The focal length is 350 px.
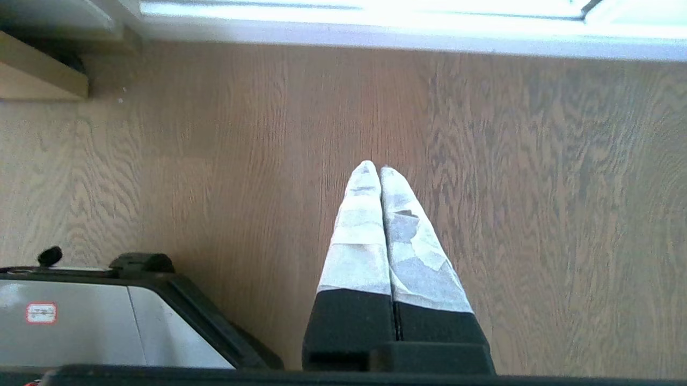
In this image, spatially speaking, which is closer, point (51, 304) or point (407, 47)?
point (51, 304)

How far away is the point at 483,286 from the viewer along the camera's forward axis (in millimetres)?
638

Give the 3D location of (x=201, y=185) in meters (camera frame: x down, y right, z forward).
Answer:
(-0.020, -0.266, 0.642)

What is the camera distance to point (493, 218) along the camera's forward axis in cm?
64.2

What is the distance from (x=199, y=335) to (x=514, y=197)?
1.857ft

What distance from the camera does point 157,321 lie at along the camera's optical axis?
37.7cm

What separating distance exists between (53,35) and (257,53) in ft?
1.148

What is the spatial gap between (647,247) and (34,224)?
1154 millimetres

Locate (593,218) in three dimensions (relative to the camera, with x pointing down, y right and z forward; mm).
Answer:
(43, 471, 648)

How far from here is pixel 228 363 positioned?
388mm

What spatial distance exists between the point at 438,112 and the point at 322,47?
0.250 m

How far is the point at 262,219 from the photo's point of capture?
25.17 inches

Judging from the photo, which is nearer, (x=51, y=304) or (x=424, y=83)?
(x=51, y=304)

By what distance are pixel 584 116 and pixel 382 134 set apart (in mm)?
386

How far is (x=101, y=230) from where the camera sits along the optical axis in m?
0.639

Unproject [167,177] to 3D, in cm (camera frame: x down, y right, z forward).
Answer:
(-3.4, -33.0, 64.3)

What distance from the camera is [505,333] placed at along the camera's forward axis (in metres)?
0.641

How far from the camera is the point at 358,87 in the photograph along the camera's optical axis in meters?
0.650

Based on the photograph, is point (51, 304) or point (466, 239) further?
point (466, 239)

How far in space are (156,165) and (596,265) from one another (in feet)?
2.786

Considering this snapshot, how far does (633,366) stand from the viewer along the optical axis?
0.642 m
